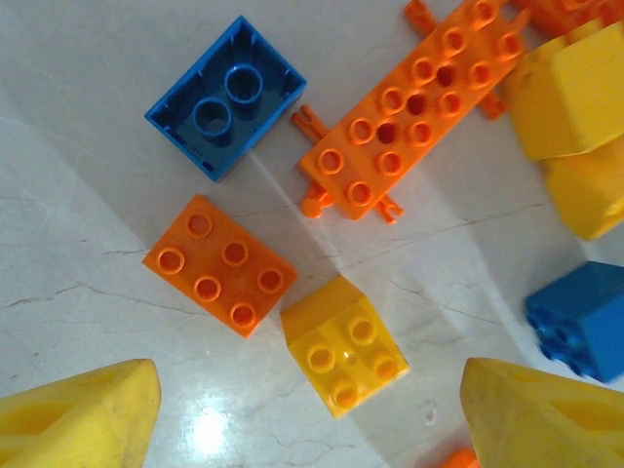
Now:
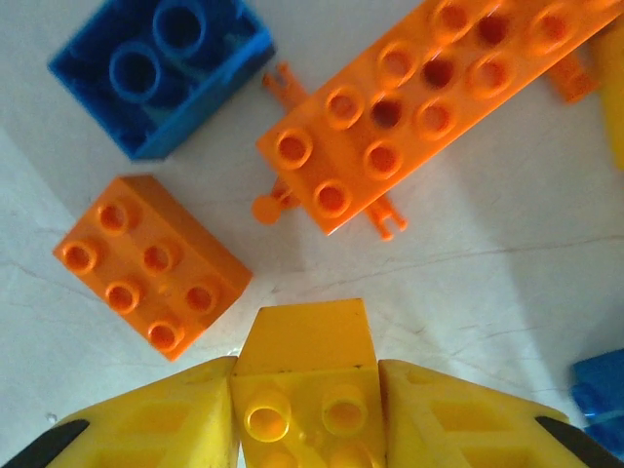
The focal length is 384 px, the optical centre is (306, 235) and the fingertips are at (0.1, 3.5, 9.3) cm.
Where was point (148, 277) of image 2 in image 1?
[228, 268]
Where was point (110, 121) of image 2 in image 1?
[193, 153]
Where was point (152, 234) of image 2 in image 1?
[231, 233]
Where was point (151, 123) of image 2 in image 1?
[216, 154]
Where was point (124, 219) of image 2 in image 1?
[207, 225]
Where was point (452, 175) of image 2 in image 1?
[427, 174]
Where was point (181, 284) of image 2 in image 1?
[255, 270]
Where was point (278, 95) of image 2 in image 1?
[305, 127]
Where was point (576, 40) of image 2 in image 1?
[495, 80]
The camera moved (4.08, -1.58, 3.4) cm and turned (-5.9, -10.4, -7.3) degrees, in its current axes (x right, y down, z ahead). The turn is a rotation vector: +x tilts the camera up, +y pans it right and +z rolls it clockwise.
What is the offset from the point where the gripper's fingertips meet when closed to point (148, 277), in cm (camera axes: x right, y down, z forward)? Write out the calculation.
In image 1: (228, 268)
Lens distortion: small
With the camera's turn undone = (228, 268) rotated by (5.9, 10.4, 7.3) degrees = (298, 223)
Parallax in x = 298 - 148 = 150 px
Pixels from centre = 298 - 306 = -8 px
Depth = (focal length * move right - pixels from centre * move ahead) / parallax = (384 * 4.08 - (-8) * 3.4) / 150 = (1566.72 - (-27.2)) / 150 = 1593.92 / 150 = 10.6 cm
Right of the camera = (x - centre x) * depth / focal length = (148 - 306) * 10.6 / 384 = -4.4 cm
Down from the camera = (y - centre y) * depth / focal length = (277 - 235) * 10.6 / 384 = 1.2 cm
From the fingertips = (right, down, depth) - fingertips = (-4.4, 1.2, 10.6) - (0.1, 3.5, 9.3) = (-4.5, -2.3, 1.3) cm
Between the fingers? no
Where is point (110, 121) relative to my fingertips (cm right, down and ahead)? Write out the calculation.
In image 1: (193, 153)
Lens distortion: small
With the camera's turn undone = (193, 153) rotated by (5.9, 10.4, 7.3) degrees = (277, 105)
Parallax in x = 277 - 110 = 167 px
Pixels from centre = 277 - 306 = -29 px
Depth = (focal length * move right - pixels from centre * move ahead) / parallax = (384 * 4.08 - (-29) * 3.4) / 167 = (1566.72 - (-98.6)) / 167 = 1665.32 / 167 = 10.0 cm
Right of the camera = (x - centre x) * depth / focal length = (110 - 306) * 10.0 / 384 = -5.1 cm
Down from the camera = (y - centre y) * depth / focal length = (121 - 235) * 10.0 / 384 = -3.0 cm
From the fingertips = (right, down, depth) - fingertips = (-5.1, -3.0, 10.0) - (0.1, 3.5, 9.3) = (-5.2, -6.5, 0.7) cm
Between the fingers? no
